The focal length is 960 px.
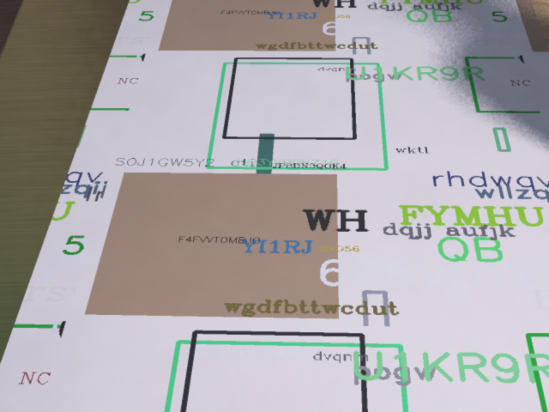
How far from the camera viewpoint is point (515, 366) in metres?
0.302

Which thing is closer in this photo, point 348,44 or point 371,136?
point 371,136

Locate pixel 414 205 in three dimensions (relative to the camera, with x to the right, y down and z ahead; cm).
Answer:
(5.4, 0.0, 36.6)

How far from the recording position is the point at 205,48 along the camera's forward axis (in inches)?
18.27

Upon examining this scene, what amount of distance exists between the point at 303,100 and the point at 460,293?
0.441 ft

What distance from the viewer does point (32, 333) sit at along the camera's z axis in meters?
0.317

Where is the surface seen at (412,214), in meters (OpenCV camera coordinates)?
(0.052, 0.003, 0.362)

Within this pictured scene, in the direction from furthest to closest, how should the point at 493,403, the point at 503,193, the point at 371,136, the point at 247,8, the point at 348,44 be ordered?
the point at 247,8, the point at 348,44, the point at 371,136, the point at 503,193, the point at 493,403

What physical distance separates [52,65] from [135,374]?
204mm

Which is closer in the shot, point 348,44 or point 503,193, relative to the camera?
point 503,193

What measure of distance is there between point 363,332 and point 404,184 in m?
0.082

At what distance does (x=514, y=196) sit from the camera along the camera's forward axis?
0.369 meters

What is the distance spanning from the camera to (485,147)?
1.296 feet

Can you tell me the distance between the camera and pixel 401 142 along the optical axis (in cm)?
39.9

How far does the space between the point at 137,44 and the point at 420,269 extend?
20.4cm

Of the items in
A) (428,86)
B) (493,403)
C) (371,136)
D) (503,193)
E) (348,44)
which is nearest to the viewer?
(493,403)

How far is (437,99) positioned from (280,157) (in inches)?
3.20

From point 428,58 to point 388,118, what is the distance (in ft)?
0.181

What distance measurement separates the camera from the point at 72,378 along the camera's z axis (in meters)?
0.301

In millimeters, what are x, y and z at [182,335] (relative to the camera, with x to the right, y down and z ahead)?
(-30, 43, 315)

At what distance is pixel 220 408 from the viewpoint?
0.954ft

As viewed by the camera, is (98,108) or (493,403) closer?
(493,403)

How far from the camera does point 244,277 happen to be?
33.6 cm
